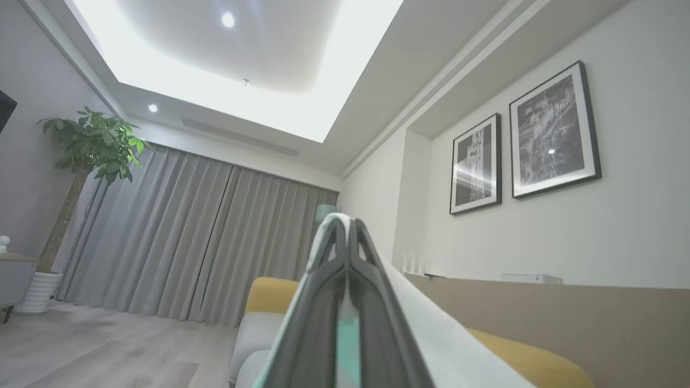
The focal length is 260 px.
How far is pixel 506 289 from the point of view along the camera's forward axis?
41.61 inches

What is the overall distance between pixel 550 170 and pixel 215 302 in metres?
3.44

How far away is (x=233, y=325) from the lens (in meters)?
3.09

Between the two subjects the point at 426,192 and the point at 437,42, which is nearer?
the point at 437,42

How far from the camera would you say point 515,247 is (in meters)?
1.34

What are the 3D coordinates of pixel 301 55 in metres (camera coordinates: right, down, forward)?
(-0.355, -1.213, 2.106)

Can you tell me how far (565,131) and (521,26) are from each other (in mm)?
621

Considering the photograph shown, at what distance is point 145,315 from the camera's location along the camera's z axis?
278.7 centimetres

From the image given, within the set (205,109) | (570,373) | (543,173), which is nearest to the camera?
(570,373)

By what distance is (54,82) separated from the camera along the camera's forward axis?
2.07 meters

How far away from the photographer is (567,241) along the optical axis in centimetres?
111.1

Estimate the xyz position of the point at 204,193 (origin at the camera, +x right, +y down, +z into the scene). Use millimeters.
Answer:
(-1806, -154, 3361)

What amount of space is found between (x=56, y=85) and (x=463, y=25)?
3271 millimetres

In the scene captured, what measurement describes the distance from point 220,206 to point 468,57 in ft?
10.21

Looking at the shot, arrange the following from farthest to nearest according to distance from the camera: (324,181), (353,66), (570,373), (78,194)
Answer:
1. (324,181)
2. (78,194)
3. (353,66)
4. (570,373)

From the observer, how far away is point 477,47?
1.65 meters

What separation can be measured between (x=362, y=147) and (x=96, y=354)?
291.2 centimetres

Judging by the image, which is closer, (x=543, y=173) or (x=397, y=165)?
(x=543, y=173)

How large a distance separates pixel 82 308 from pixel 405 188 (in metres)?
3.39

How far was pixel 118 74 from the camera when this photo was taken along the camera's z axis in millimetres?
2546

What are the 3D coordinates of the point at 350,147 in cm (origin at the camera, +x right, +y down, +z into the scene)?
(6.1, -70.2, 319.7)

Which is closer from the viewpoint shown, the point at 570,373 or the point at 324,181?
the point at 570,373

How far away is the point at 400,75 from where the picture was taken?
209.4cm
